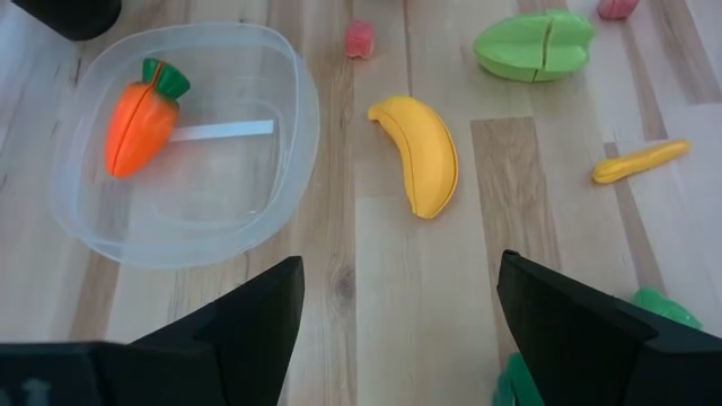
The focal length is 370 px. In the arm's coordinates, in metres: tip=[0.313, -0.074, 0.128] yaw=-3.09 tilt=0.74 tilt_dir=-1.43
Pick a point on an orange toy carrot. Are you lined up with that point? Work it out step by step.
Orange toy carrot: pixel (143, 117)
Going straight down, the gripper lands at: (398, 316)
Gap right in the picture ≈ -0.175 m
Gap up in the picture ≈ 0.132 m
Picture right, in the arm's axes = (cos(yaw), sin(yaw)) = (cos(-3.09), sin(-3.09)) = (-0.999, -0.052)
Picture up, in the arm's axes = (-sin(yaw), cos(yaw)) = (0.052, -0.999)
Move = gap right × picture right + gap up × picture up = -0.175 × (-0.999, -0.052) + 0.132 × (0.052, -0.999) = (0.182, -0.123) m
New position = tip + move = (0.313, -0.074) + (0.182, -0.123) = (0.495, -0.197) m
Distance to move = √(0.182² + (-0.123)²) = 0.220 m
Lined up (within 0.02 m)? 0.220 ≥ 0.02, so no
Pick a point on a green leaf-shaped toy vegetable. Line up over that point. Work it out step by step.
Green leaf-shaped toy vegetable: pixel (533, 49)
Going straight down, the gripper lands at: (398, 316)
Gap right in the picture ≈ 0.098 m
Gap up in the picture ≈ 0.171 m
Picture right, in the arm's axes = (cos(yaw), sin(yaw)) = (cos(-3.09), sin(-3.09)) = (-0.999, -0.052)
Picture up, in the arm's axes = (-sin(yaw), cos(yaw)) = (0.052, -0.999)
Move = gap right × picture right + gap up × picture up = 0.098 × (-0.999, -0.052) + 0.171 × (0.052, -0.999) = (-0.089, -0.176) m
New position = tip + move = (0.313, -0.074) + (-0.089, -0.176) = (0.224, -0.250) m
Distance to move = √((-0.089)² + (-0.176)²) = 0.197 m
Lined up already (within 0.02 m)? 0.197 ≥ 0.02, so no
